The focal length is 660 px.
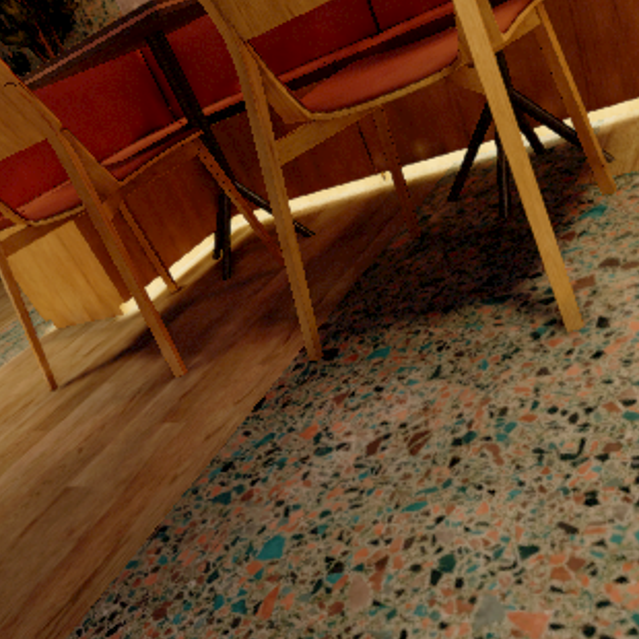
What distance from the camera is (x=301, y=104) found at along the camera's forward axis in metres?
1.31

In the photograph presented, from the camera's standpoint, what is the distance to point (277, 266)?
6.98 ft

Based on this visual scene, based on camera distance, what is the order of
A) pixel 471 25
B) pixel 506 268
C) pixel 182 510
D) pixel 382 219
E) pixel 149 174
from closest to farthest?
1. pixel 471 25
2. pixel 182 510
3. pixel 506 268
4. pixel 149 174
5. pixel 382 219

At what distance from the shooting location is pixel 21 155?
260 cm

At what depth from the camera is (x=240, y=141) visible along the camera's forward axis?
8.72 feet

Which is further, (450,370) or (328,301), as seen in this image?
(328,301)

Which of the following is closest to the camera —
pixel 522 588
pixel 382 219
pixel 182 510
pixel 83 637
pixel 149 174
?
pixel 522 588

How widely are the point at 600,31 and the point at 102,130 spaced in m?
1.97

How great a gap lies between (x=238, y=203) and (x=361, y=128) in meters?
0.64

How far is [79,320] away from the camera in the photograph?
2.54 m

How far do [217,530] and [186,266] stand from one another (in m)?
1.72

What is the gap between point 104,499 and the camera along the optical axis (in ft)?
4.17

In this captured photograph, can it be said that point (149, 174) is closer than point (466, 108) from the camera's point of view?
Yes

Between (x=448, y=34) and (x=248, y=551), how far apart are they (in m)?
1.04

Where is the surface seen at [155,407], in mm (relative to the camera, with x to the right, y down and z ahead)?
(-381, 213, 1558)

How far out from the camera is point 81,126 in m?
2.83

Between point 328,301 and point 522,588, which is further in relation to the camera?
point 328,301

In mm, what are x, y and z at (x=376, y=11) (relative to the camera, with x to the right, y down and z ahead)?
(219, -1128, 2578)

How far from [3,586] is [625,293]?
3.95 ft

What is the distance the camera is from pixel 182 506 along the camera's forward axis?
1.13 metres

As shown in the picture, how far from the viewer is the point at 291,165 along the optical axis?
2.61 m

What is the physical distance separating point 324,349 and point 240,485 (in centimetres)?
42

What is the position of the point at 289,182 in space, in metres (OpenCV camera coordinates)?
(-0.11, -0.52, 2.65)
